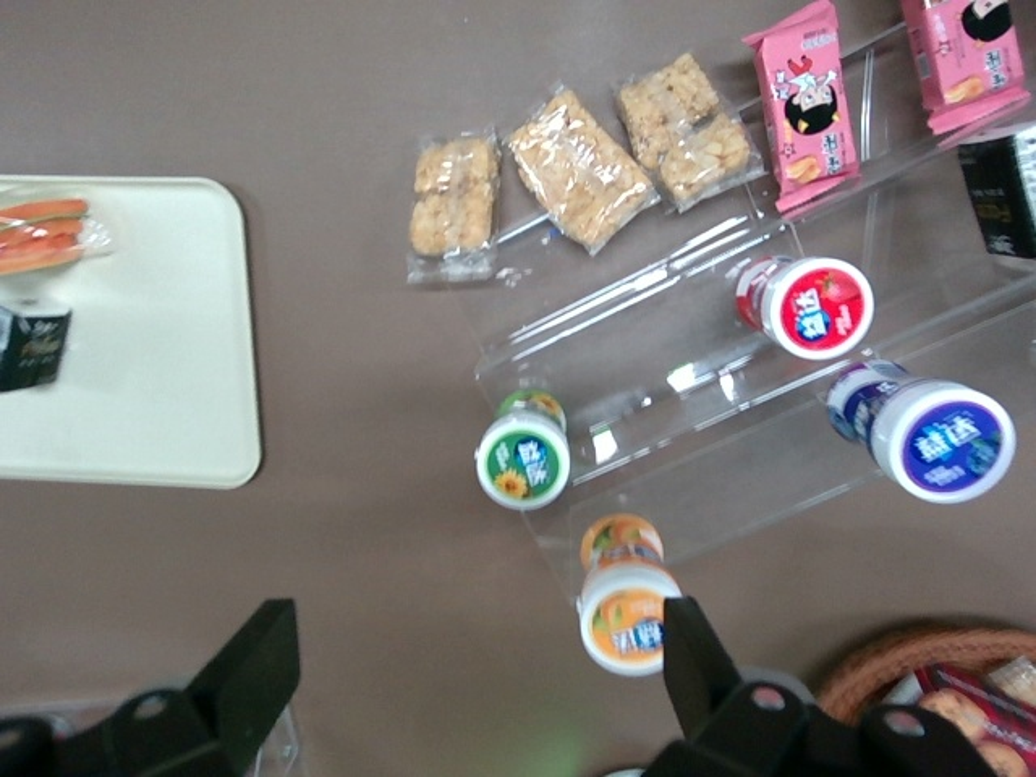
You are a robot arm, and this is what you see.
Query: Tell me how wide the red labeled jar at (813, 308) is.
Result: Approximately 5.3 cm
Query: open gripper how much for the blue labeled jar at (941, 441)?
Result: Approximately 5.2 cm
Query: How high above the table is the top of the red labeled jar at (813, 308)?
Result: Approximately 17.1 cm
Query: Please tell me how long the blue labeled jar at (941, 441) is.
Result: Approximately 9.3 cm
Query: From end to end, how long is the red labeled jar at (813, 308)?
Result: Approximately 8.3 cm
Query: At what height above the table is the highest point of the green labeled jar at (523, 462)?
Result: Approximately 17.1 cm
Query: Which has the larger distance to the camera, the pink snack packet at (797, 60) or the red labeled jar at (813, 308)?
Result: The pink snack packet
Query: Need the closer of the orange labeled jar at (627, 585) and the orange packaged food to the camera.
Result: The orange labeled jar
